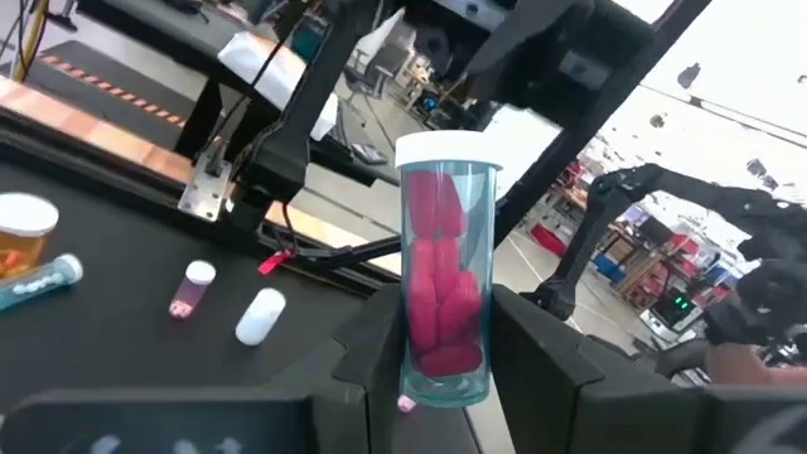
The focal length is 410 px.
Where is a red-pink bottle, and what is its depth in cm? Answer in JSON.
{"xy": [441, 289], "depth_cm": 9.4}
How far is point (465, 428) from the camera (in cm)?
57.4
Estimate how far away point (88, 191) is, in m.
0.489
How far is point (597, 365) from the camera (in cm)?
6.4
